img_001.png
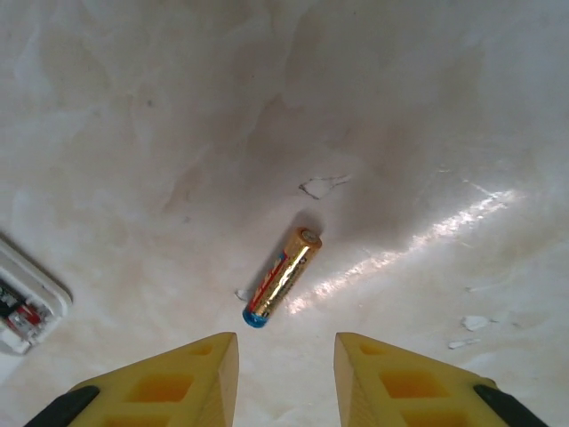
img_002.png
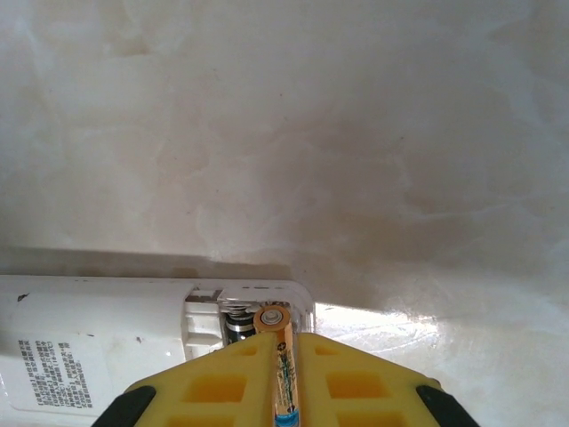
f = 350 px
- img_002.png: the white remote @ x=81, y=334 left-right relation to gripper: left
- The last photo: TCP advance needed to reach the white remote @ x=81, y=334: 0.4 inches
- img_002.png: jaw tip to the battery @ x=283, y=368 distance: 0.2 inches
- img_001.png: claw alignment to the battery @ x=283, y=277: left 0.0 inches, up 0.1 inches
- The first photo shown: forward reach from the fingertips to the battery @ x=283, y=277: 1.2 inches
